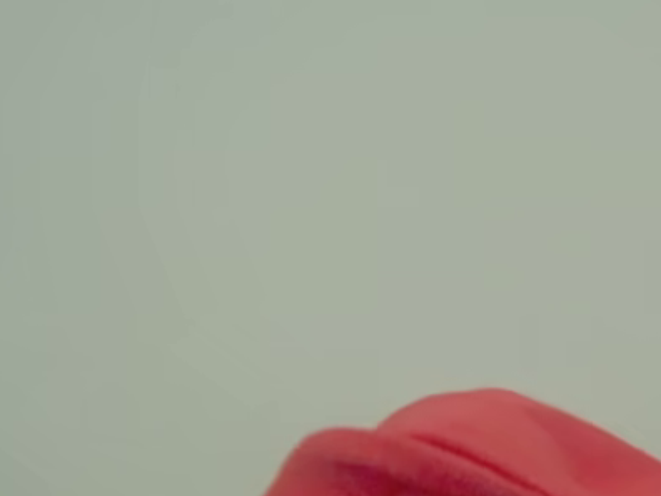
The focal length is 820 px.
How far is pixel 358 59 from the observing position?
2.102 feet

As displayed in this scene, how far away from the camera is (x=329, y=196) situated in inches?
25.76

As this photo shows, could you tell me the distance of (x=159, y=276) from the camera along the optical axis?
2.192 ft

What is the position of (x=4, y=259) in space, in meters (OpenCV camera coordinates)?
(-0.237, 0.013, 0.671)

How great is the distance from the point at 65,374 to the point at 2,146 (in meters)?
0.169

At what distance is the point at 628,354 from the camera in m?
0.657

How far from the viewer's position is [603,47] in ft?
2.061

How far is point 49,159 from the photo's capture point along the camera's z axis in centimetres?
66.2

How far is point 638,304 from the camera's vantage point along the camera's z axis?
2.141 feet

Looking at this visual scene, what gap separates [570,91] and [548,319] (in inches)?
6.79

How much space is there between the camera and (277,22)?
2.106 ft

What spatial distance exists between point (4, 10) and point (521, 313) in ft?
1.375

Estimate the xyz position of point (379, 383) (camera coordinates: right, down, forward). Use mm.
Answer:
(37, 107, 669)

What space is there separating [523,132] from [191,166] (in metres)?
0.245

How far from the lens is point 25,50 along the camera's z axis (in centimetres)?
65.4

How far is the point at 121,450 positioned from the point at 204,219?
197 mm

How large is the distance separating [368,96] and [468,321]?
0.598 ft

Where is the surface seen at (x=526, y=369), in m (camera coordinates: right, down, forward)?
(0.157, 0.095, 0.659)
